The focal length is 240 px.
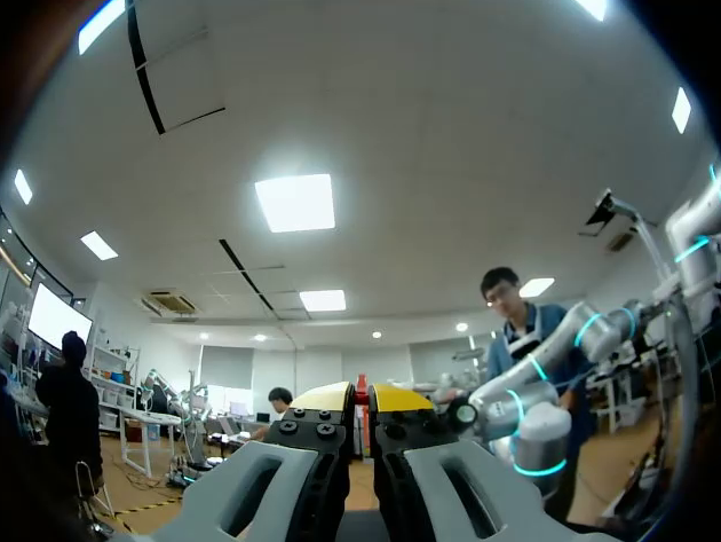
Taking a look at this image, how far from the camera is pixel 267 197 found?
1.74 meters

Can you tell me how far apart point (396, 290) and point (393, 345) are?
232.9 cm

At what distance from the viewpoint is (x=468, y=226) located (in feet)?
7.31

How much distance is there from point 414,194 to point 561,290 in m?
4.62

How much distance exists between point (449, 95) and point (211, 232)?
228.6 centimetres

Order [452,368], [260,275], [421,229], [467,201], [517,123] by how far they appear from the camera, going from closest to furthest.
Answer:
1. [517,123]
2. [467,201]
3. [421,229]
4. [260,275]
5. [452,368]

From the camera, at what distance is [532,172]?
1576 millimetres

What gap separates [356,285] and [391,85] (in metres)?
2.42

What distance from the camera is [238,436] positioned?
1.83 m

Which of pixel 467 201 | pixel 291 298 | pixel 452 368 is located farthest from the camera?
pixel 452 368

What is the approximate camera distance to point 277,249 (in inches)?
92.85

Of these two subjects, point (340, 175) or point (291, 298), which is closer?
point (340, 175)

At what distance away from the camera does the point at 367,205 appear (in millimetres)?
1974

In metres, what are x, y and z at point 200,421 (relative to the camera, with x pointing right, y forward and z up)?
(-1.912, 1.995, -1.750)

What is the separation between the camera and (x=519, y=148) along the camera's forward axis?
1.40 metres

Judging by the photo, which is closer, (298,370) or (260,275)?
(260,275)

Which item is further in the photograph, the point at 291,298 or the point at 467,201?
the point at 291,298

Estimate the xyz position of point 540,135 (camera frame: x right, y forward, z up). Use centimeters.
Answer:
(136.1, 124.8, 105.1)

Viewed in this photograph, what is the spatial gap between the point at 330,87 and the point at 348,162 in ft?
1.89

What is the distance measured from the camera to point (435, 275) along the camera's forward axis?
303.6cm

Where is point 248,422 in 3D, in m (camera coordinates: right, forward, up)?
(-2.390, 4.011, -3.171)

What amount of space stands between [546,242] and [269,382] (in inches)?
228.80

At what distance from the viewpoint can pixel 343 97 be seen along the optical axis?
3.824 ft
